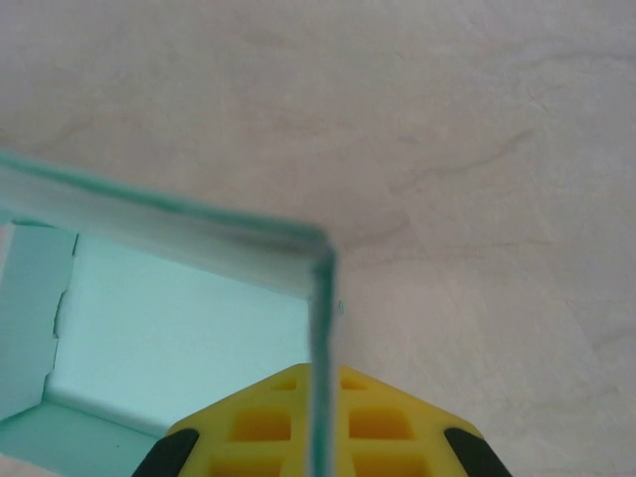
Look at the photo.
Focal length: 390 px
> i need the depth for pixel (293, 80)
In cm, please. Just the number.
25.5
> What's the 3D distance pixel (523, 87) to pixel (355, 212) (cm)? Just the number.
13.5
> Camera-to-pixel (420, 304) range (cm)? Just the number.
21.7
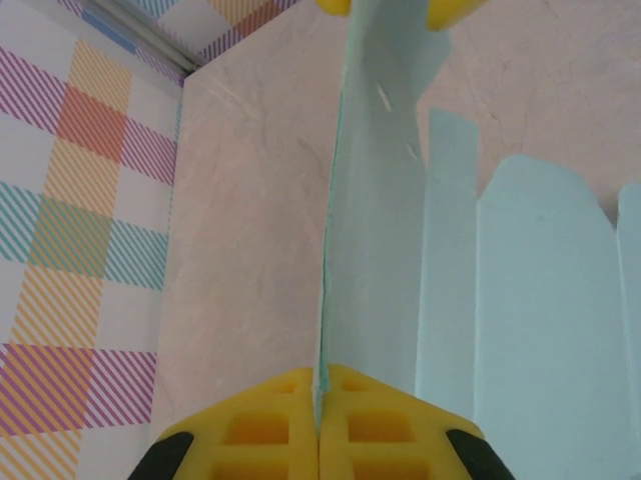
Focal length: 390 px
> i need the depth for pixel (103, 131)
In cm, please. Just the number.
56.3
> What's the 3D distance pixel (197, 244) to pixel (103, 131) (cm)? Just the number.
22.0
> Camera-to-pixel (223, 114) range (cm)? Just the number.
59.2
